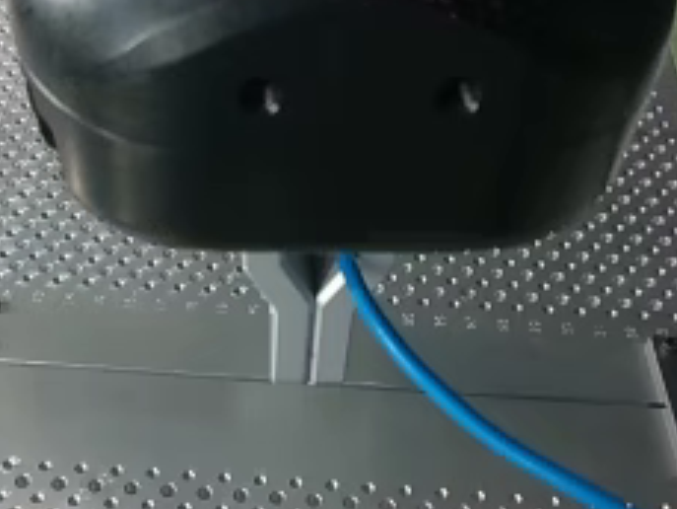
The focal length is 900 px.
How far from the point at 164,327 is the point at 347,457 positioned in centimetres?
14.4

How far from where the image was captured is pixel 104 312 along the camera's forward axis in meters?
0.559

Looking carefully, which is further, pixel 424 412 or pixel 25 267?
pixel 25 267

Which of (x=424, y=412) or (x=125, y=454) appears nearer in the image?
(x=125, y=454)

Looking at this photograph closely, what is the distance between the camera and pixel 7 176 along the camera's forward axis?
2.093ft

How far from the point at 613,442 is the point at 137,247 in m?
0.323

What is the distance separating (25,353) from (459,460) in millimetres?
266

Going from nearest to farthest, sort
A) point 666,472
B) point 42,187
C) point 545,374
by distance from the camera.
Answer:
point 666,472, point 545,374, point 42,187

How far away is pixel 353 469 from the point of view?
499mm

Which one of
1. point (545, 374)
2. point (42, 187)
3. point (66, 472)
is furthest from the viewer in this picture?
point (42, 187)

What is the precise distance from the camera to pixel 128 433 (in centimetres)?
49.9

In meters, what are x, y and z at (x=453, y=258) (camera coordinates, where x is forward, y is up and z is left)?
(0.625, -0.003, -0.078)

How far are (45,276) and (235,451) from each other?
18.2 cm

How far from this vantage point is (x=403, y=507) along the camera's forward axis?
1.593 feet

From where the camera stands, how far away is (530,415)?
0.539 m

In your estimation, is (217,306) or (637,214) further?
(637,214)

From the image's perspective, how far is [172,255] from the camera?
23.69 inches

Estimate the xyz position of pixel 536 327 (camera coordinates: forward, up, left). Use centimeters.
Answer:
(58.8, -4.7, -12.5)

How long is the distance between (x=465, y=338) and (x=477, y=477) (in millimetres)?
100

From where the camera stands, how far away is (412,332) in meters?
0.574

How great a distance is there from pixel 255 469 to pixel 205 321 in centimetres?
11.1

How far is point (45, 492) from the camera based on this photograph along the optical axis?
1.531ft

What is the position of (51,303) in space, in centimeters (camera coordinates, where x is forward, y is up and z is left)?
(55.9, -3.1, 18.3)
